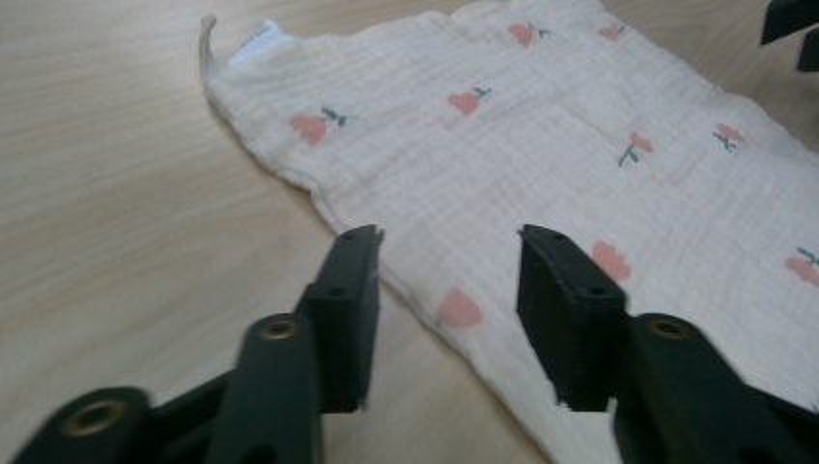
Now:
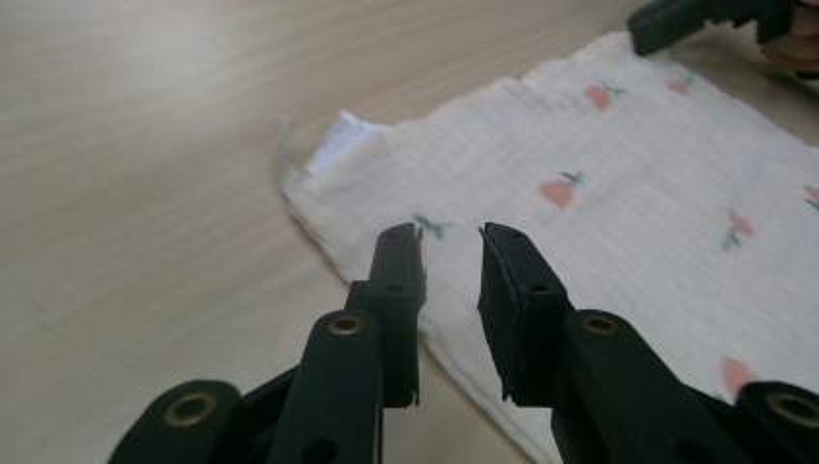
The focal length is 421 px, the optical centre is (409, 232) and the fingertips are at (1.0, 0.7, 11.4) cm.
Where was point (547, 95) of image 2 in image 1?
[470, 28]
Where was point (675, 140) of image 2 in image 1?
[593, 75]
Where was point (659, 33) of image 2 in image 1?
out of view
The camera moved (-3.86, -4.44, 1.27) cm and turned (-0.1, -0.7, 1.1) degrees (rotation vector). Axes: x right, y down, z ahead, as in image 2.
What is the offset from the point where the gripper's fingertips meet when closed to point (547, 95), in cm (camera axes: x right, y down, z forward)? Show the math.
Match in image 1: (470, 28)
Lens distortion: small
Corrected for the turn = (470, 28) rotated by (0.1, 0.7, -1.1) degrees = (471, 26)
Disparity in x = 471 - 547 = -76 px
Pixels from centre = 471 - 409 = 62 px
Depth = (focal length × move right - pixels from centre × move ahead) / disparity = (421 × (-3.86) - 62 × 1.27) / (-76) = (-1625.06 - 78.74) / (-76) = -1703.8 / (-76) = 22.4 cm
Right of the camera = (x - centre x) × depth / focal length = (547 - 409) × 22.4 / 421 = 7.3 cm
Down from the camera = (y - centre y) × depth / focal length = (95 - 232) × 22.4 / 421 = -7.3 cm
Offset = (right, down, depth) - fingertips = (7.3, -7.3, 22.4) - (1.0, 0.7, 11.4) = (6.3, -8.0, 11.0) cm
Would closing now pinch that exact spot? no
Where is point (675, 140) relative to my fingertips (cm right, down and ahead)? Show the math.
Match in image 1: (593, 75)
Lens distortion: small
Corrected for the turn = (593, 75) rotated by (0.1, 0.7, -1.1) degrees = (596, 70)
Disparity in x = 596 - 675 = -79 px
Pixels from centre = 596 - 409 = 187 px
Depth = (focal length × move right - pixels from centre × move ahead) / disparity = (421 × (-3.86) - 187 × 1.27) / (-79) = (-1625.06 - 237.49) / (-79) = -1862.55 / (-79) = 23.6 cm
Right of the camera ≈ 15.0 cm
Down from the camera ≈ -5.3 cm
Offset = (right, down, depth) - fingertips = (15.0, -5.3, 23.6) - (1.0, 0.7, 11.4) = (14.0, -6.0, 12.2) cm
Would closing now pinch that exact spot? no
